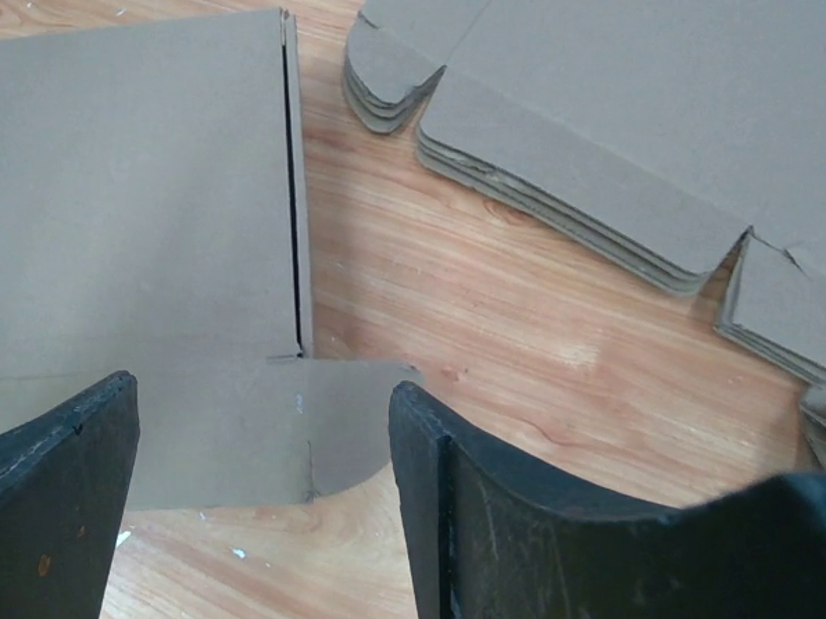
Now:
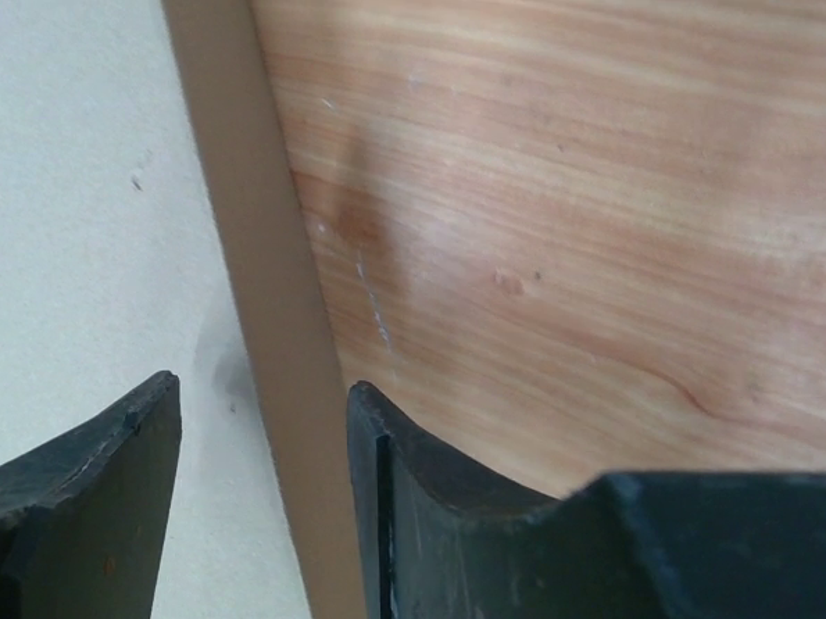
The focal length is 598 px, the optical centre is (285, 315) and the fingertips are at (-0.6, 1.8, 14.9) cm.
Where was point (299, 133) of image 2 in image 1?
[321, 281]
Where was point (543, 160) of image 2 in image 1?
[466, 310]
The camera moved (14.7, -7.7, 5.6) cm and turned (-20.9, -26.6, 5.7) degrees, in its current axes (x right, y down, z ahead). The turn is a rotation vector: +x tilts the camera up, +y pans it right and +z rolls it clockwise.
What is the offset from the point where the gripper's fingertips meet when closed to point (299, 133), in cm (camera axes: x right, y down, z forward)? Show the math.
In image 1: (321, 281)
Lens distortion: small
Without the rotation = (321, 281) rotated by (20.9, 26.6, -5.7) degrees = (638, -4)
Parallax in x = 638 - 299 = 339 px
Pixels from centre = 638 - 285 = 353 px
Depth = (focal length * move right - pixels from centre * move ahead) / parallax = (598 * 14.7 - 353 * 5.6) / 339 = (8790.6 - 1976.8) / 339 = 6813.8 / 339 = 20.1 cm
Right of the camera = (x - centre x) * depth / focal length = (299 - 285) * 20.1 / 598 = 0.5 cm
Down from the camera = (y - centre y) * depth / focal length = (133 - 315) * 20.1 / 598 = -6.1 cm
Offset = (right, down, depth) - fingertips = (0.5, -6.1, 20.1) - (-0.6, 1.8, 14.9) = (1.1, -7.9, 5.2) cm
Between the fingers? no
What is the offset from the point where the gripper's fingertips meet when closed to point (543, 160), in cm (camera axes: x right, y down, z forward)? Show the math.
In image 1: (466, 310)
Lens distortion: small
Without the rotation = (466, 310) rotated by (20.9, 26.6, -5.7) degrees = (880, -11)
Parallax in x = 880 - 543 = 337 px
Pixels from centre = 880 - 285 = 595 px
Depth = (focal length * move right - pixels from centre * move ahead) / parallax = (598 * 14.7 - 595 * 5.6) / 337 = (8790.6 - 3332) / 337 = 5458.6 / 337 = 16.2 cm
Right of the camera = (x - centre x) * depth / focal length = (543 - 285) * 16.2 / 598 = 7.0 cm
Down from the camera = (y - centre y) * depth / focal length = (160 - 315) * 16.2 / 598 = -4.2 cm
Offset = (right, down, depth) - fingertips = (7.0, -4.2, 16.2) - (-0.6, 1.8, 14.9) = (7.6, -6.0, 1.3) cm
Between the fingers? no
